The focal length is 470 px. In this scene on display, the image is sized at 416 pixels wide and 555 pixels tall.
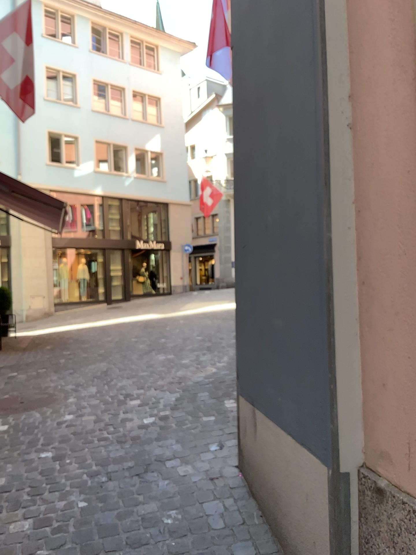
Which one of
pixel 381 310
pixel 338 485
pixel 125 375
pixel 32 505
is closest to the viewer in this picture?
pixel 381 310

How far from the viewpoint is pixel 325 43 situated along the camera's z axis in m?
1.57

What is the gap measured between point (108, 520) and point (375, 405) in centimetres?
145

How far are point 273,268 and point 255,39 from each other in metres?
1.06

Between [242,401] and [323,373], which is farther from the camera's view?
[242,401]

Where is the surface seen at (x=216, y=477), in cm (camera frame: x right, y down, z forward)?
(4, 109, 254)

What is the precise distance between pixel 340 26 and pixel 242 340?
1.50 m

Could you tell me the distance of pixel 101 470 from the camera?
2.70 m

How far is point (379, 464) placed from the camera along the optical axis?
1.45 m

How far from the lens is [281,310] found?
1924 millimetres

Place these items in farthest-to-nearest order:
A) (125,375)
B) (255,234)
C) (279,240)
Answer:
(125,375) > (255,234) > (279,240)

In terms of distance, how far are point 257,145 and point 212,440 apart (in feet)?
6.09

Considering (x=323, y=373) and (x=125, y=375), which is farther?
(x=125, y=375)

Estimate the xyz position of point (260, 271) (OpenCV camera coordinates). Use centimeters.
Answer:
(24, -2, 218)

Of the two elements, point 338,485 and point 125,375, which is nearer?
point 338,485

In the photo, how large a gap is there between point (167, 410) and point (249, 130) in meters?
2.31

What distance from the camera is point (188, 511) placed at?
2252 mm

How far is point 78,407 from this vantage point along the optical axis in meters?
3.90

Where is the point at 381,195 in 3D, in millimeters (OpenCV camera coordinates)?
(518, -242, 1407)

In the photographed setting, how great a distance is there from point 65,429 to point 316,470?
2.32 meters

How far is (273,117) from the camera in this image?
1962 mm

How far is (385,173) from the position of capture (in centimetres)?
138

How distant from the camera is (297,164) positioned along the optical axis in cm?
174
